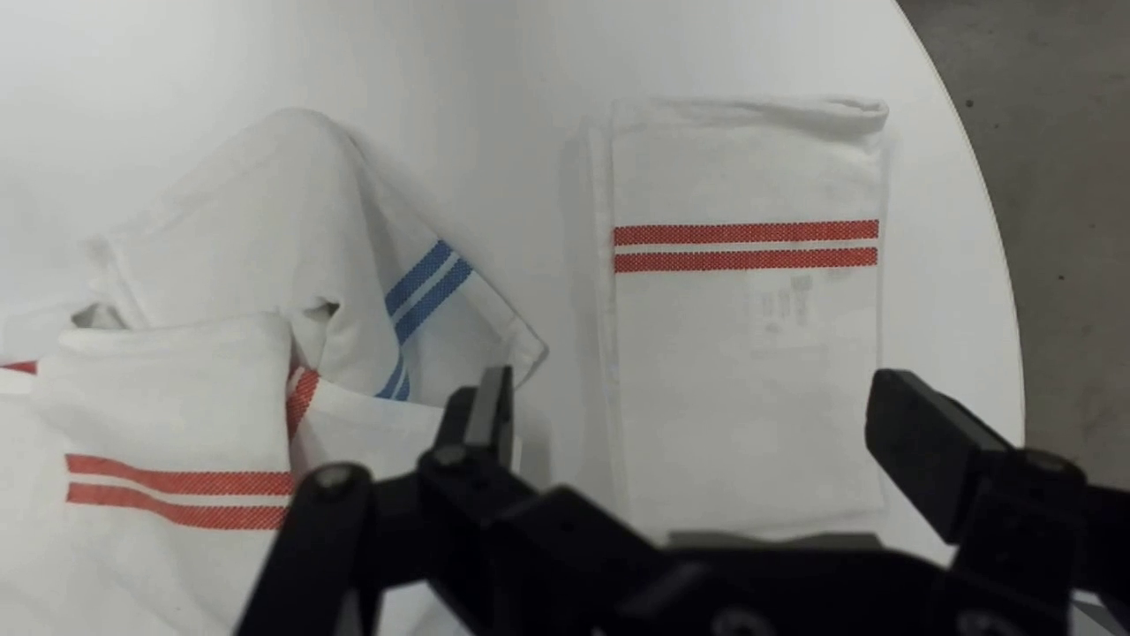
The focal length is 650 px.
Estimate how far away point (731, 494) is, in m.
0.385
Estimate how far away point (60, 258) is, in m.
0.364
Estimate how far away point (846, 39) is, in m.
0.347
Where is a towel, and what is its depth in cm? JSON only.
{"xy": [739, 184], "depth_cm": 35.5}
